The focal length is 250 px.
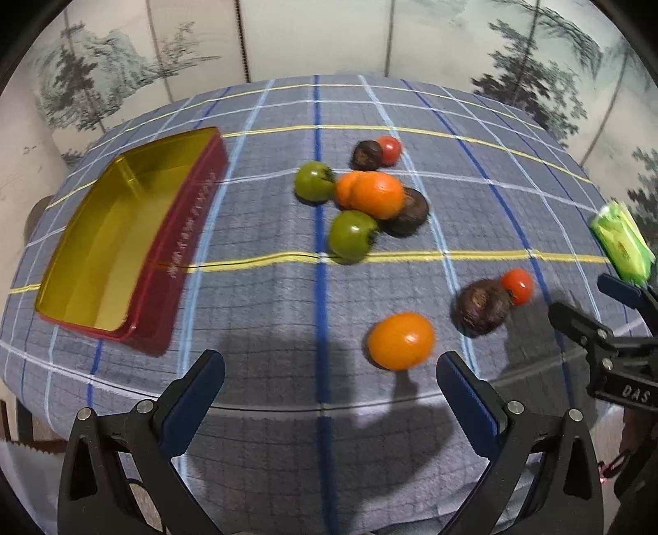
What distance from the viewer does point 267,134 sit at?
0.294 metres

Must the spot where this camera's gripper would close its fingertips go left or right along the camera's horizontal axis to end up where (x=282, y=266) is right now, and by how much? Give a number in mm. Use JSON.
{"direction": "left", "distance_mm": 35}

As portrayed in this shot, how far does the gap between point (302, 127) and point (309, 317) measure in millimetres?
268

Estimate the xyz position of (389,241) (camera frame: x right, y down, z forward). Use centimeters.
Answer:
(4.9, -3.0, 20.1)

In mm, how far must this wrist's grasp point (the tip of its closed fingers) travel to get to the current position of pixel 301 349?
34

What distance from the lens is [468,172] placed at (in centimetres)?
25.7

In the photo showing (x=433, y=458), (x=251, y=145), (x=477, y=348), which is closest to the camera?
(x=433, y=458)

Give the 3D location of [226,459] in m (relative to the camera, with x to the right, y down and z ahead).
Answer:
(-0.065, 0.114, 0.119)

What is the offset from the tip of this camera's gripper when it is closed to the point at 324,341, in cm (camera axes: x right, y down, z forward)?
(-0.3, 0.6, 3.0)

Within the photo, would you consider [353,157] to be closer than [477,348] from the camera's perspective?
No

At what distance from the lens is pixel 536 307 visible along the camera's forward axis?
16.9cm

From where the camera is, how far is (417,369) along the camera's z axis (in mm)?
150

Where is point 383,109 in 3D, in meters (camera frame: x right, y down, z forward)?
(0.089, -0.277, 0.340)

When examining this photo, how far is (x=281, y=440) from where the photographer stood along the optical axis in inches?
5.05

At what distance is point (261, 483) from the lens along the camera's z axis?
11.3cm

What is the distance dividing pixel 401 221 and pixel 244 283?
0.419ft

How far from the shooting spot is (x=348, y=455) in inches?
4.88

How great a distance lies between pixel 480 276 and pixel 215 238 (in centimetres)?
23.0

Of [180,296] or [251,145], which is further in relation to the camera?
[251,145]

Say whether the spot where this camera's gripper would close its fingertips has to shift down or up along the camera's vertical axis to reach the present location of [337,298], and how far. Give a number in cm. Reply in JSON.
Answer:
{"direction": "up", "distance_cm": 2.1}

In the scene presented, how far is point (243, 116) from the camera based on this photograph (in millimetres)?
332

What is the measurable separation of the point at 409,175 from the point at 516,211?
137mm

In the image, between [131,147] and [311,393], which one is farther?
[131,147]

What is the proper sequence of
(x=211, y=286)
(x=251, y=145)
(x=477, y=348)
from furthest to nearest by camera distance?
1. (x=251, y=145)
2. (x=211, y=286)
3. (x=477, y=348)

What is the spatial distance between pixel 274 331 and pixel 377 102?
1.344ft

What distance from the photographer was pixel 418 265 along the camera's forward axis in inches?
7.48

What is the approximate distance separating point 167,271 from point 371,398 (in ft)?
0.540
